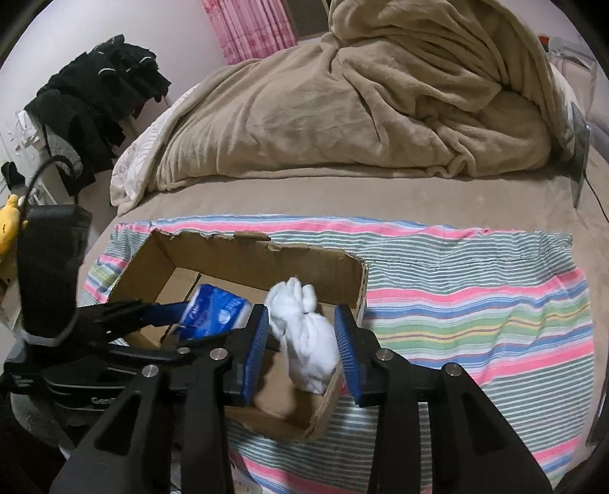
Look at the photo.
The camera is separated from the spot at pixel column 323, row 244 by 24.9 cm.
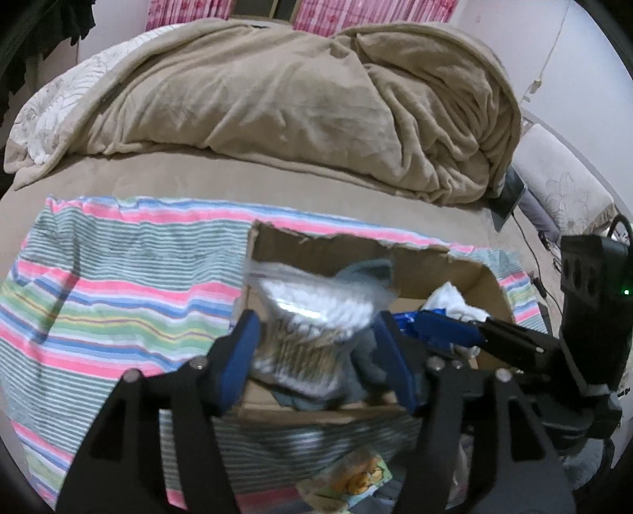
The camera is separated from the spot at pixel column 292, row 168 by 37.8 cm.
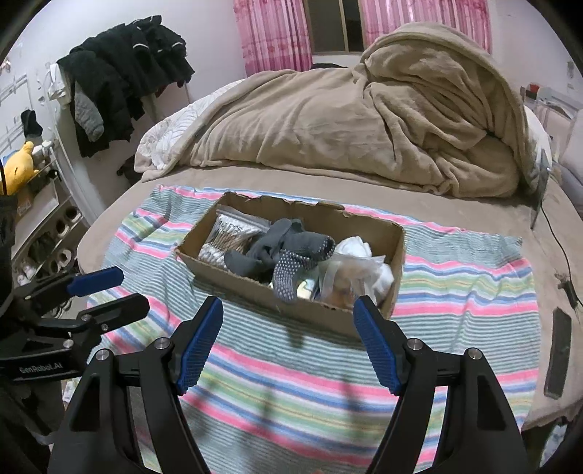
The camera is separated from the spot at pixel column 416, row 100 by 35.3 cm.
